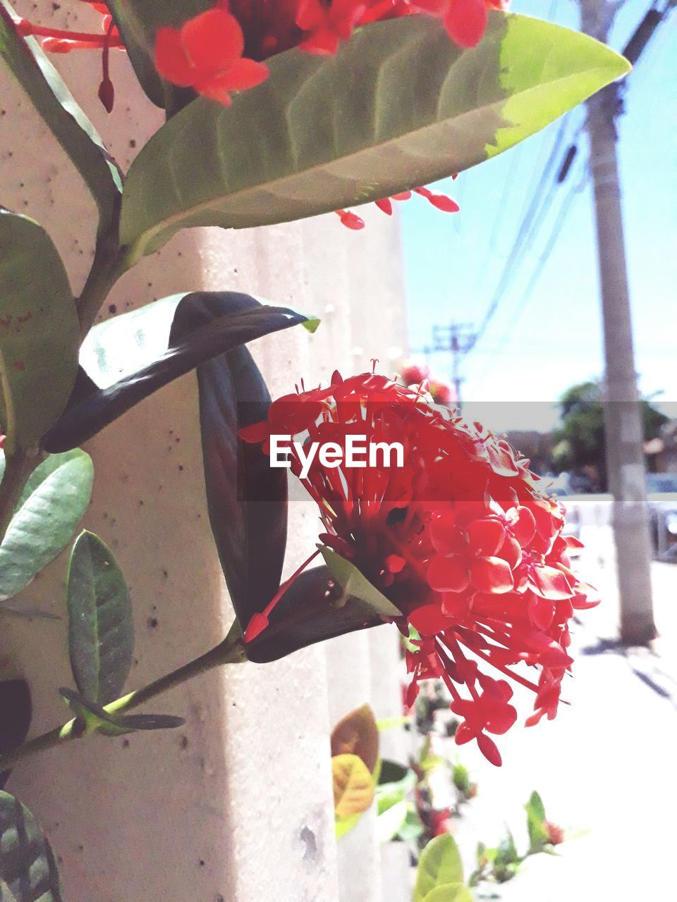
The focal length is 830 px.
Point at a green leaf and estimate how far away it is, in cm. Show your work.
Position in the image: (358, 124)
Edges: (124, 199), (608, 48)
Size in pixels = √((608 - 124)² + (199 - 48)²) = 507 px
Physical size ≈ 10.6 cm
Distance from the camera = focal length × physical size / size in pixels = 830 × 10.6 / 507 = 17.4 cm
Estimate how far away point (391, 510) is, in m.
0.219
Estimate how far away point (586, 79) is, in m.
0.168
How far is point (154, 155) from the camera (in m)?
0.176
